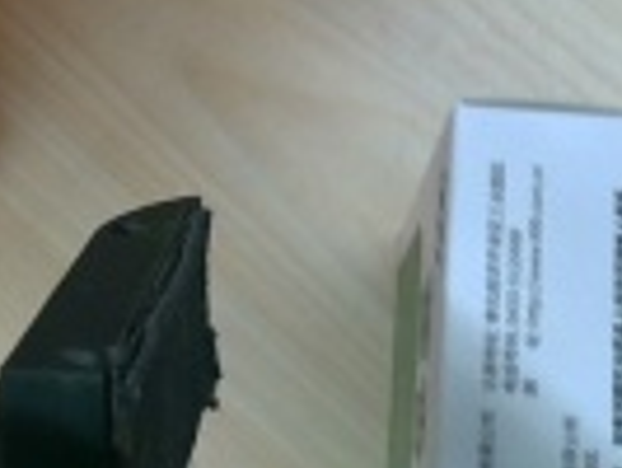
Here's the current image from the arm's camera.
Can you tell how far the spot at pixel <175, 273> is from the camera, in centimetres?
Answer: 9 centimetres
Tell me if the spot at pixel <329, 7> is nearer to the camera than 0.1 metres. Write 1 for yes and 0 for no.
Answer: 0
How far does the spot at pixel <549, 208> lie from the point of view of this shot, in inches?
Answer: 6 inches
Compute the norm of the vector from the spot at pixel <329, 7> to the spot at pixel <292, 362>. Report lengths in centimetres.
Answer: 9 centimetres
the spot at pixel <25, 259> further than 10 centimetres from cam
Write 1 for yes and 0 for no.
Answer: 1
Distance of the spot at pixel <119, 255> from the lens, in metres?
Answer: 0.09 metres
